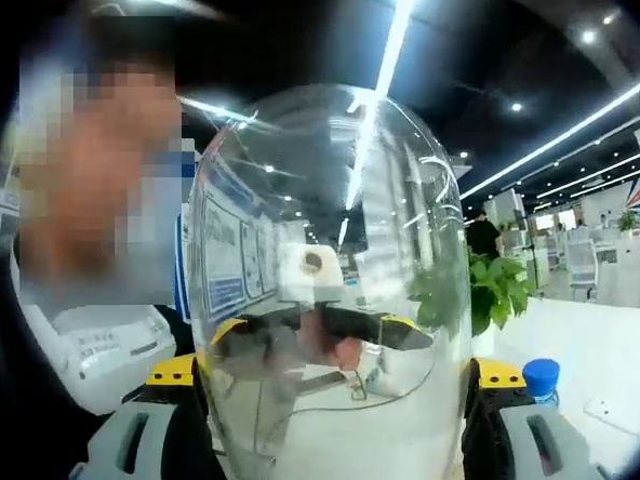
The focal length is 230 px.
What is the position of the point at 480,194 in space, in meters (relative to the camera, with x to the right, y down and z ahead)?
(3.598, -1.079, 4.156)

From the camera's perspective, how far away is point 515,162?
288.0 centimetres

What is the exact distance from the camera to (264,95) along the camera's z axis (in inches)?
81.73

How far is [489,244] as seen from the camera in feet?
9.942

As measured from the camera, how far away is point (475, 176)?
364.8 cm

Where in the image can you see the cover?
(328, 284)

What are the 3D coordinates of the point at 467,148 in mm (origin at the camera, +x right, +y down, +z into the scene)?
(2348, -1510, 2908)

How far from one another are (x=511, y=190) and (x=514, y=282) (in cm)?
442.2

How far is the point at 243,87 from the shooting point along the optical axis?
1.907 metres

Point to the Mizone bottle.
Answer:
(540,380)

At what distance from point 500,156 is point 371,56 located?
2940 millimetres

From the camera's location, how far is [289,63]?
5.597ft

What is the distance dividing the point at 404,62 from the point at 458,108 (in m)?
1.068

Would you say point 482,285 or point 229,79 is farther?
point 229,79

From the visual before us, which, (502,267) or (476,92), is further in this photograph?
(476,92)

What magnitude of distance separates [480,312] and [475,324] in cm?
3.6

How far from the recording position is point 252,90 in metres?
1.971

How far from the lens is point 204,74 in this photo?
5.261 ft

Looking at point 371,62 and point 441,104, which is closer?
point 371,62
